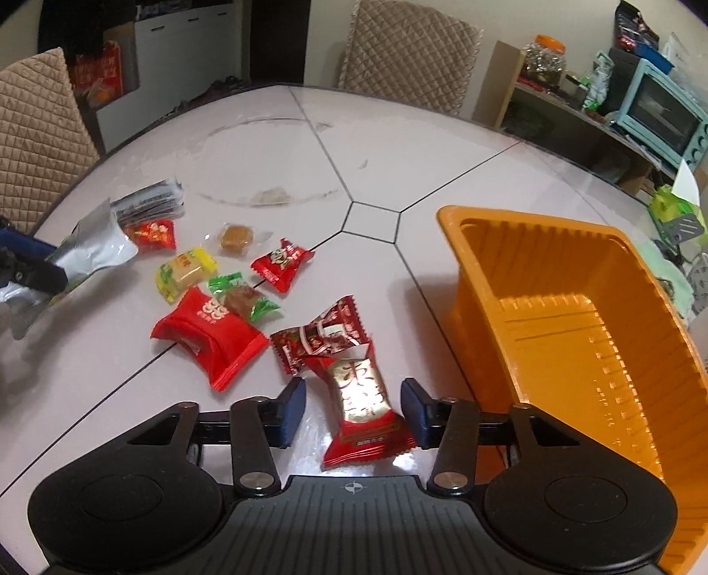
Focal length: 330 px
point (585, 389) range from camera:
20.1 cm
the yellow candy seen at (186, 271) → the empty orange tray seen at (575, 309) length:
32.0 cm
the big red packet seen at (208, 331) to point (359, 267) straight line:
12.2 cm
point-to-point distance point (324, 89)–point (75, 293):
52.1 cm
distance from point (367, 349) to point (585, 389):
17.6 cm
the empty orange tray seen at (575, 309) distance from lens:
24.9 cm
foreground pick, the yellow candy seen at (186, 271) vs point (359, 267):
The yellow candy seen at (186, 271)
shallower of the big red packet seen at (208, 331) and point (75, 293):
The big red packet seen at (208, 331)
